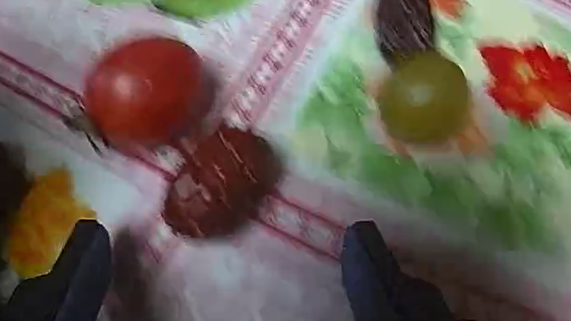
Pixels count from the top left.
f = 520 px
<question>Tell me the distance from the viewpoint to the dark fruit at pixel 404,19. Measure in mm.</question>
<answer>143 millimetres</answer>
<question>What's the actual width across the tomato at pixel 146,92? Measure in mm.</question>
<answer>31 millimetres</answer>
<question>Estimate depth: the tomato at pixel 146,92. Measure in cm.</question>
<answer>12.7 centimetres</answer>
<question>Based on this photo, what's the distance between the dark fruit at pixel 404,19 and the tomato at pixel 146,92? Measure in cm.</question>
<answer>7.6 centimetres</answer>
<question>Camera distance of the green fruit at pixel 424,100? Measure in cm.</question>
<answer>12.5 centimetres</answer>
